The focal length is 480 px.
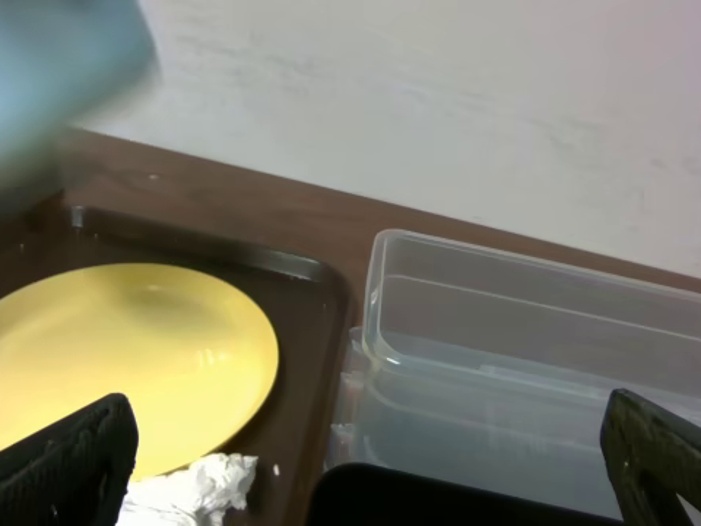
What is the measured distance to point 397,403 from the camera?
0.23 metres

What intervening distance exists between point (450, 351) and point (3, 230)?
1.264ft

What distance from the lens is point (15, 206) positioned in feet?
1.40

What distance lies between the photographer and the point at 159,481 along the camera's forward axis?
22.1 centimetres

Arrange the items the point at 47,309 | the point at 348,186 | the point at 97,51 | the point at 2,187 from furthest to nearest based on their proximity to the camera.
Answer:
the point at 348,186 → the point at 2,187 → the point at 47,309 → the point at 97,51

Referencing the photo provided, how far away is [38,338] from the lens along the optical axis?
305 mm

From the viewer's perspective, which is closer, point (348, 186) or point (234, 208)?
point (234, 208)

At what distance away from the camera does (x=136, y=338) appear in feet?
1.05

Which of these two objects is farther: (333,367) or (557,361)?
(557,361)

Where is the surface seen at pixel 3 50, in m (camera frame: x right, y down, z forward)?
(-0.127, -0.078, 0.174)

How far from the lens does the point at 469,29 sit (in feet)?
1.65

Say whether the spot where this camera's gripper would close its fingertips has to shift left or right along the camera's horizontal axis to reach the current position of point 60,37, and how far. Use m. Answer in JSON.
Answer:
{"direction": "left", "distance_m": 0.113}

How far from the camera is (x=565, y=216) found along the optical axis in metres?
0.59

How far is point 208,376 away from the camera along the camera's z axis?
302mm

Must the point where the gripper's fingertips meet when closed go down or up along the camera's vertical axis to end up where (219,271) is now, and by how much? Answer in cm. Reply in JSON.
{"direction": "up", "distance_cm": 2.8}

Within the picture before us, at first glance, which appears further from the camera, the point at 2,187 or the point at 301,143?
the point at 301,143

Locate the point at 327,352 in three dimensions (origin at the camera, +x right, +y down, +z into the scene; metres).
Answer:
(-0.016, 0.066, 0.348)

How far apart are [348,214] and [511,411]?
1.217 feet

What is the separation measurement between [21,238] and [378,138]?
38.0 cm

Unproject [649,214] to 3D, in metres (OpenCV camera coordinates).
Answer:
(0.368, -0.060, 0.572)

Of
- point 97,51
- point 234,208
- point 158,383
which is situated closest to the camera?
point 97,51

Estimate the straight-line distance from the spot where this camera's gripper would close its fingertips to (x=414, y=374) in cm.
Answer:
12.5

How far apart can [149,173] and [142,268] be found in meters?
0.23

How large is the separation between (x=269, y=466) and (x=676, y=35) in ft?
1.83

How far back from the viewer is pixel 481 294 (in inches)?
13.21

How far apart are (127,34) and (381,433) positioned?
221 millimetres

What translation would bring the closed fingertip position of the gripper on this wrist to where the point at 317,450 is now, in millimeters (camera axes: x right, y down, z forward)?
(-20, 73, 178)
